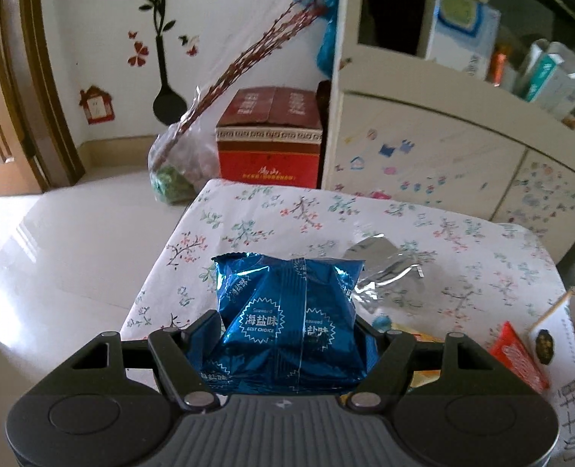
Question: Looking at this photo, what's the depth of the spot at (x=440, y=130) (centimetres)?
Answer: 28.9

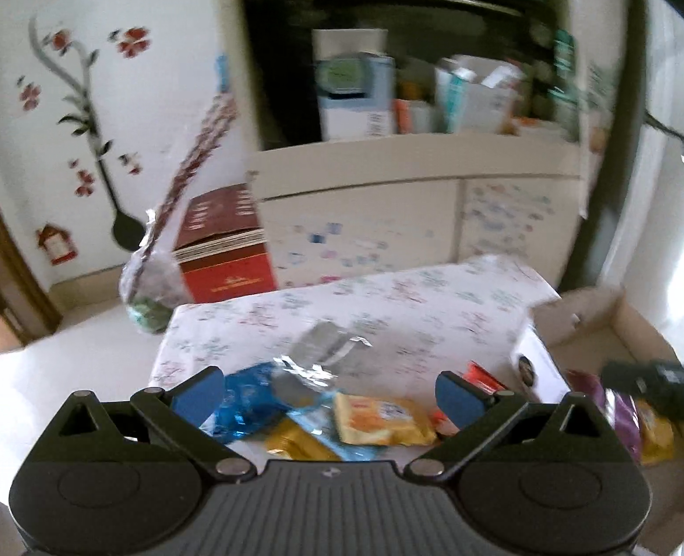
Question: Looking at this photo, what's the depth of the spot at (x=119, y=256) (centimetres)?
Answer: 88.7

